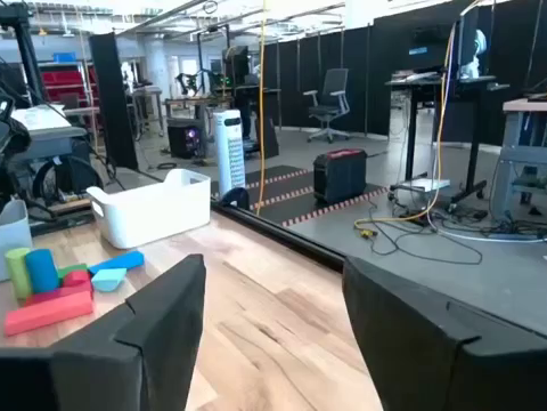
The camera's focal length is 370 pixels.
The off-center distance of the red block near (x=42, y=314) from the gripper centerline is 9.2 in left.
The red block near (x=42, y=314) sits 16.3 in from the camera.
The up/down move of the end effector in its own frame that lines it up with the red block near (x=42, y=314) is 8.0 in down.
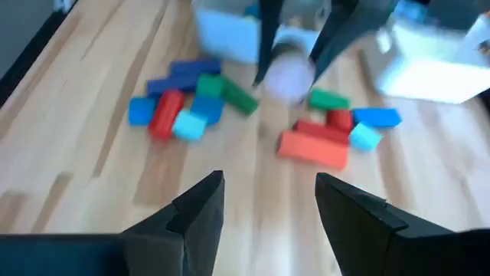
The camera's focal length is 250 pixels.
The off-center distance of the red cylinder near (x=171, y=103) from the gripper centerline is 4.3 in left.
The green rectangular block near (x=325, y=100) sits 14.9 in from the camera.
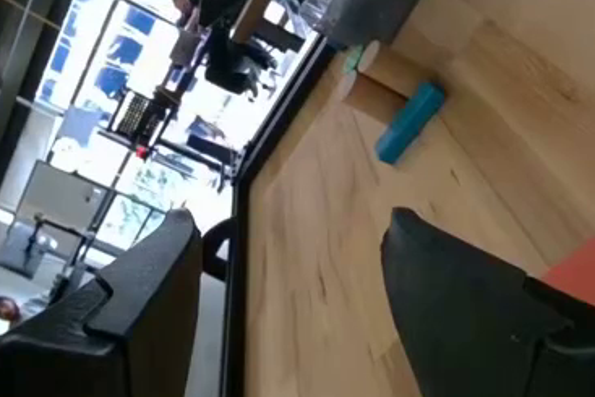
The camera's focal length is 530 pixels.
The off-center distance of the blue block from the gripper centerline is 5.0 in right.
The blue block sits 15.8 in from the camera.
